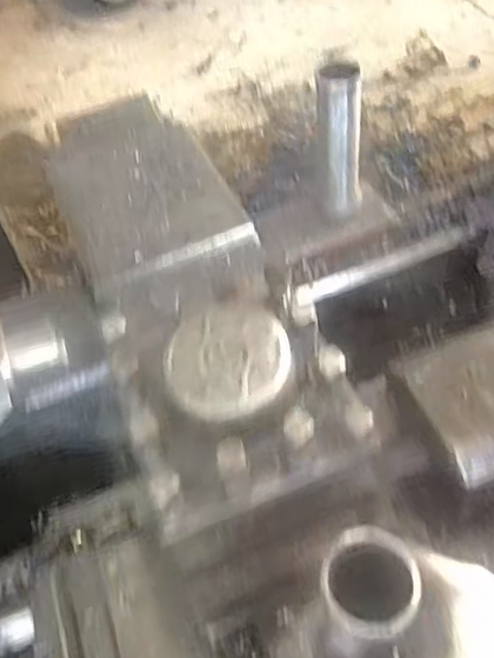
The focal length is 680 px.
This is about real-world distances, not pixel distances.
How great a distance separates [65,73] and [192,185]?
1.91 meters

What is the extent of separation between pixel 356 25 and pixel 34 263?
1477mm

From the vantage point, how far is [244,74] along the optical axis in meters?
2.32

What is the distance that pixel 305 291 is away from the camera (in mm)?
778

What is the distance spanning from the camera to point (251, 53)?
2.38m

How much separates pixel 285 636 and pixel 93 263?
1.296 feet

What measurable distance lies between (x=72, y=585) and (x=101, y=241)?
13.15 inches

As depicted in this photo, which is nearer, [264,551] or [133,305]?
[264,551]

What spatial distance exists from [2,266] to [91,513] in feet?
1.85

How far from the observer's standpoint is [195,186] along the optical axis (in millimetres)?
762

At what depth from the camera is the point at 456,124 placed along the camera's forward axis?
207.1 cm

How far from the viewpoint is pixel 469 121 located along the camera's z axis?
206.9 cm

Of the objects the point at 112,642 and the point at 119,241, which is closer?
the point at 112,642

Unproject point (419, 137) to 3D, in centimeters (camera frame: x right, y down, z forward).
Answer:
(53.7, -60.2, 205.2)

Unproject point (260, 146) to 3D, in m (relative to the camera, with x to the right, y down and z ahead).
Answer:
(0.043, -0.590, 2.118)

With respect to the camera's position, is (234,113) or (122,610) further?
(234,113)

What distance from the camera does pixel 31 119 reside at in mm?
2344

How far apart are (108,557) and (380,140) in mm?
1717

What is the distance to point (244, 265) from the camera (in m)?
0.72

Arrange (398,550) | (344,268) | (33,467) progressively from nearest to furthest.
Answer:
1. (398,550)
2. (344,268)
3. (33,467)

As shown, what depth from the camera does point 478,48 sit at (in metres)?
2.28

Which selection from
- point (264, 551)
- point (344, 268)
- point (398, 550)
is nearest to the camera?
point (398, 550)

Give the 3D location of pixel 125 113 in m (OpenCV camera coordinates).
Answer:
(-0.160, -0.284, 0.859)
